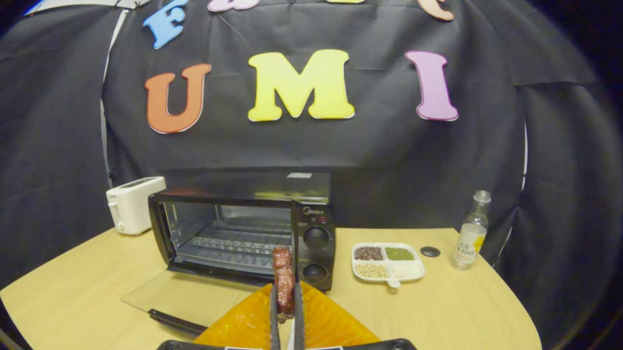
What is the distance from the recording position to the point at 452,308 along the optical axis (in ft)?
0.90

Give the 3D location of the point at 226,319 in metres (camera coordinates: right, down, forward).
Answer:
(-0.037, 0.075, 0.080)

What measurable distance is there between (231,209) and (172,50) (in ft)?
2.74

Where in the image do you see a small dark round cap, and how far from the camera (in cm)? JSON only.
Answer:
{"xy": [430, 252], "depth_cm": 47.1}

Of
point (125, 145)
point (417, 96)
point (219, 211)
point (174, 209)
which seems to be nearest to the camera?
point (174, 209)

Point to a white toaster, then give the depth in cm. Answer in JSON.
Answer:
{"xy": [133, 204], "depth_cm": 53.0}

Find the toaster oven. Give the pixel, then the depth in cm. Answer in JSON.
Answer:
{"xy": [241, 237], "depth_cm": 49.6}

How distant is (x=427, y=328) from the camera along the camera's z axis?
0.790 feet

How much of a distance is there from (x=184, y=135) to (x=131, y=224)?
0.42 m

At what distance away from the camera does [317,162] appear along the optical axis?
730mm

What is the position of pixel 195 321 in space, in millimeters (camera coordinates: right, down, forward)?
(-179, 265, 258)

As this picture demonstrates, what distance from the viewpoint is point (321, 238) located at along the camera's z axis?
1.023ft

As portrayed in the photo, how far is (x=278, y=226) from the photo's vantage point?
558mm

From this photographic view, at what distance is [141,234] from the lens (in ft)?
1.81

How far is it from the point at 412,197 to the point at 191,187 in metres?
0.66

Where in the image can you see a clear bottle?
[471, 232]

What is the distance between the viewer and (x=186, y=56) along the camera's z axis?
2.348 feet

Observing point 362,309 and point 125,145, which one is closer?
point 362,309

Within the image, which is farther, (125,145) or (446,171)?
(125,145)

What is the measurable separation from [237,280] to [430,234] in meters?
0.53

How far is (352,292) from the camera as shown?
1.181 ft

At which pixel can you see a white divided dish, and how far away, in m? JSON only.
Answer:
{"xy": [387, 262], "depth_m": 0.427}

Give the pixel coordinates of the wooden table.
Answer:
(469, 320)
